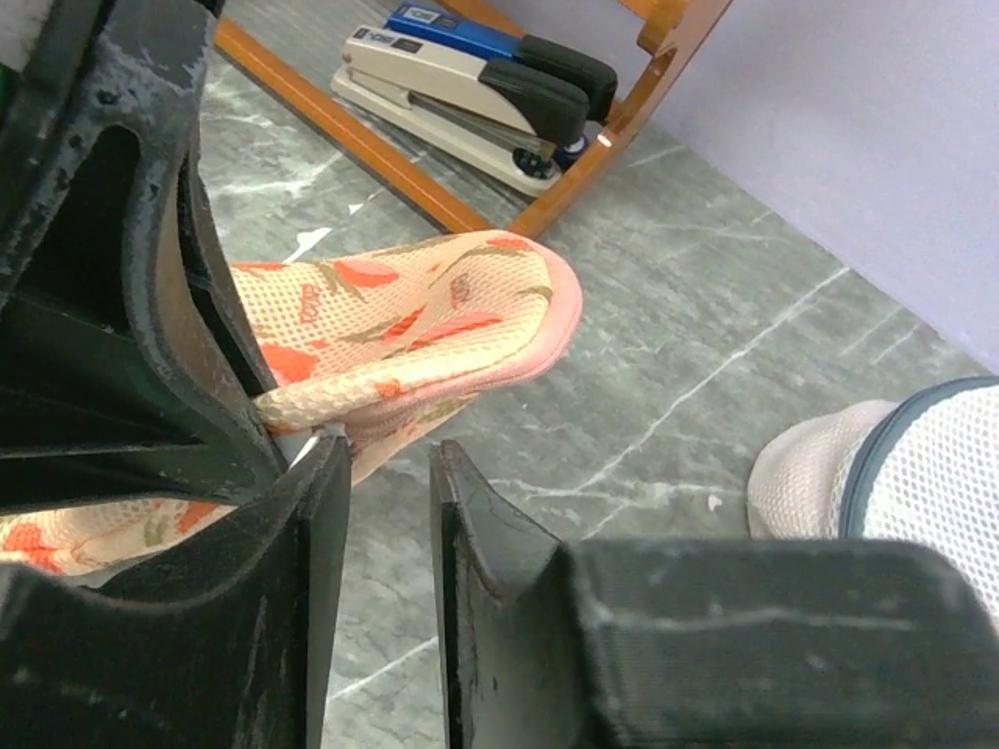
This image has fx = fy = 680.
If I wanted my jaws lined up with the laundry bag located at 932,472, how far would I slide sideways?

21.4 cm right, roughly.

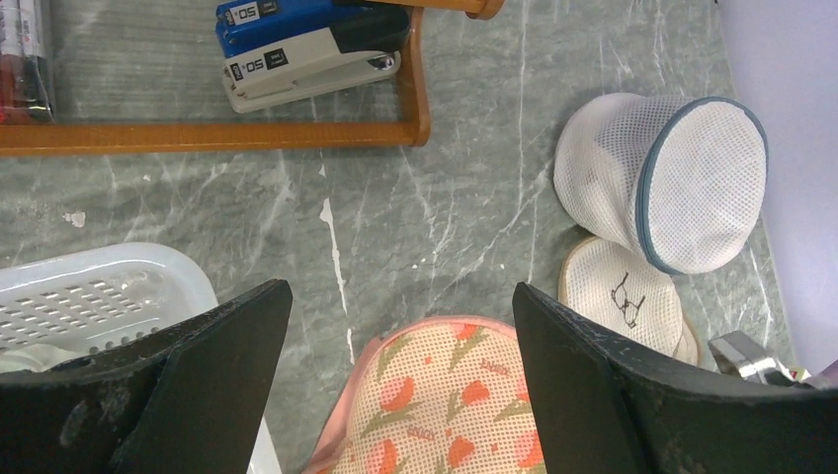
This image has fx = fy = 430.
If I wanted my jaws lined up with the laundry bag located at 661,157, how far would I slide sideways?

21.2 cm right, roughly.

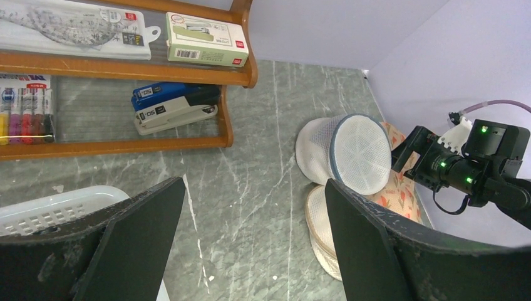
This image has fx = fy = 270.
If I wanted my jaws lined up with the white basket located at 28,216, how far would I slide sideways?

24.5 cm left, roughly.

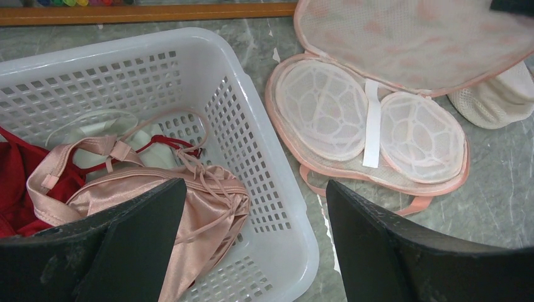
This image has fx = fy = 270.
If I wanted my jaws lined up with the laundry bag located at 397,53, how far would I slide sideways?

19.2 cm right, roughly.

